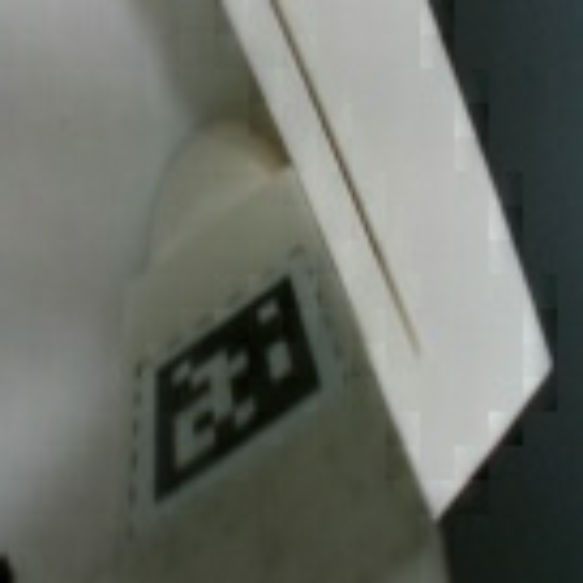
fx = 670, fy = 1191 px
Q1. Please report the distance between the lens and point [563, 383]. [cm]
A1. Depth: 17.9 cm.

Q2. At what distance from the camera does point [199, 336] appear (cm)?
A2. Approximately 9.6 cm.

Q3. Can you tell me which is farther away, point [40, 546] or point [156, 439]?
A3. Point [40, 546] is further away.

Q4. Checking: how far is point [2, 396] from point [156, 439] (cm)?
A4. Looks like 7.9 cm.

Q5. I'd like to know the distance between point [199, 336] and point [563, 383]. [cm]
A5. Around 11.7 cm.

